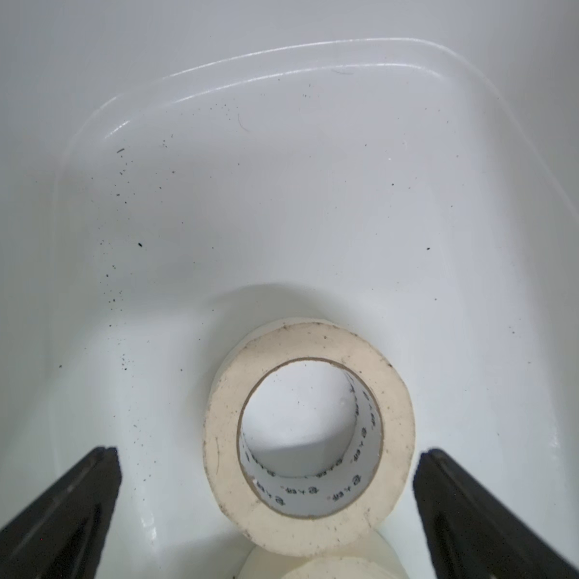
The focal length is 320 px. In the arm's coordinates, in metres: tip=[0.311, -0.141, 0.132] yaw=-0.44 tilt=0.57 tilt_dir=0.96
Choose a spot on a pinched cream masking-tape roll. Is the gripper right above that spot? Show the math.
Pinched cream masking-tape roll: pixel (300, 515)
Spot straight below the gripper: (256, 397)
Error right in the picture ≈ 0.025 m
Error up in the picture ≈ -0.059 m
Picture right, in the arm's axes = (cos(yaw), sin(yaw)) = (cos(-0.44), sin(-0.44)) = (0.905, -0.426)
Picture up, in the arm's axes = (-sin(yaw), cos(yaw)) = (0.426, 0.905)
Move = error right × picture right + error up × picture up = 0.025 × (0.905, -0.426) + (-0.059) × (0.426, 0.905) = (-0.003, -0.064) m
New position = tip + move = (0.311, -0.141) + (-0.003, -0.064) = (0.308, -0.205) m
Length of the move = √((-0.003)² + (-0.064)²) = 0.064 m
Lined up (within 0.02 m)? 0.064 ≥ 0.02, so no
